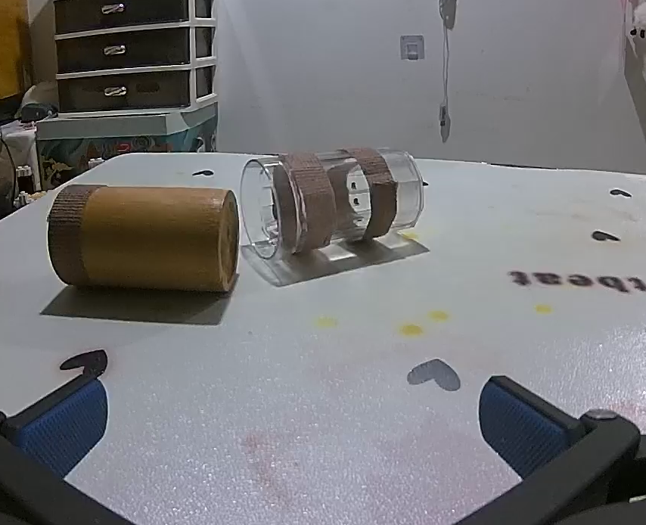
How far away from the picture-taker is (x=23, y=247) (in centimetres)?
45.5

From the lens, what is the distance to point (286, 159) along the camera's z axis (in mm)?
416

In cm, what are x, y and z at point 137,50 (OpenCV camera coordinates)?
(-38.7, -44.6, 108.2)

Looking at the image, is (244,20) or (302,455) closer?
(302,455)

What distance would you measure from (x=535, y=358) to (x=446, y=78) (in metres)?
1.06

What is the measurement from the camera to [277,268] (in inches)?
16.48

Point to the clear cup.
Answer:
(333, 206)

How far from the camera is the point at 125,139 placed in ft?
3.52

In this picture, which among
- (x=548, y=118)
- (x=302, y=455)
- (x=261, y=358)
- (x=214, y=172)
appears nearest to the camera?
(x=302, y=455)

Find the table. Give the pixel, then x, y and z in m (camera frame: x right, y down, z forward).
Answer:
[370,377], at (0.025, 0.061, 0.294)

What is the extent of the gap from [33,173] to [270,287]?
36.67 inches

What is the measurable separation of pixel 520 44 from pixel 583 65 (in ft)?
0.54

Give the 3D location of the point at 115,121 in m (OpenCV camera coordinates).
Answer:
(-0.423, -0.288, 1.076)

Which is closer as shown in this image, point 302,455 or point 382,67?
point 302,455

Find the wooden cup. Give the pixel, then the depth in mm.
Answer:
(144, 238), 345 mm

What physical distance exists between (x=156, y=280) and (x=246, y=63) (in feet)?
3.43

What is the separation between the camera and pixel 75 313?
350 millimetres

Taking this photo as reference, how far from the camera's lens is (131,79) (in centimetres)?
110.7

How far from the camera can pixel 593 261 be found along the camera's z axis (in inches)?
17.04

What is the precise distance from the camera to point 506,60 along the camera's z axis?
1197 mm
